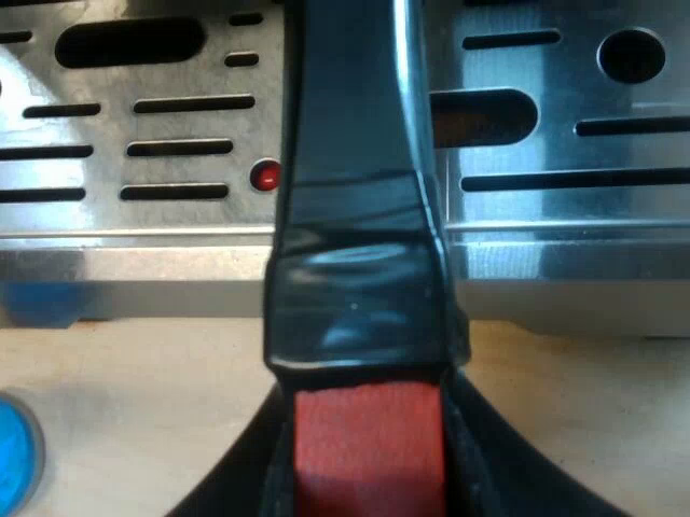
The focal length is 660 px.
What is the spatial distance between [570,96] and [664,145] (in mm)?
30

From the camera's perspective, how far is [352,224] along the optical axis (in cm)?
9.1

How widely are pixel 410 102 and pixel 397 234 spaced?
0.021m

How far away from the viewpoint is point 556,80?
201mm

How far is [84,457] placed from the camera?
0.255 metres

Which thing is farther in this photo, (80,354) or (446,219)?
(80,354)

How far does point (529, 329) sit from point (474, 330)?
25mm

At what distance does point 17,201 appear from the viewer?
22.6cm

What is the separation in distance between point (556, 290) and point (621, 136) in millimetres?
48

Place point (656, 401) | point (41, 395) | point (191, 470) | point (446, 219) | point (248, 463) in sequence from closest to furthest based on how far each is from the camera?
point (248, 463) < point (446, 219) < point (656, 401) < point (191, 470) < point (41, 395)

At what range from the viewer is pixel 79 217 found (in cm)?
22.0

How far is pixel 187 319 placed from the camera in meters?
0.264

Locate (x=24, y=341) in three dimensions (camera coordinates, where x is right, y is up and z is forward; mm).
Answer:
(-137, -30, 275)

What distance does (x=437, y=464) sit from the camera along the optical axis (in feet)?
0.278

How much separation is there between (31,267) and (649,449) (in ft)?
0.701

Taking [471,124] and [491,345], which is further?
[491,345]

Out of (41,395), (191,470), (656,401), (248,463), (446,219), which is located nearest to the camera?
(248,463)

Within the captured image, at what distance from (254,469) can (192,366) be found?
18.6 cm

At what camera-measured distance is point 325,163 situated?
9.4 centimetres

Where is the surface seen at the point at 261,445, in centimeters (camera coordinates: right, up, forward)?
(-1.2, -2.3, 8.5)

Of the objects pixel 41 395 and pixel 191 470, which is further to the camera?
pixel 41 395

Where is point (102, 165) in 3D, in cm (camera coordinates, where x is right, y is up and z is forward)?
(-8.5, 3.5, 22.4)

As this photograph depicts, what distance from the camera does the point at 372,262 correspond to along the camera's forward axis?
3.54 inches
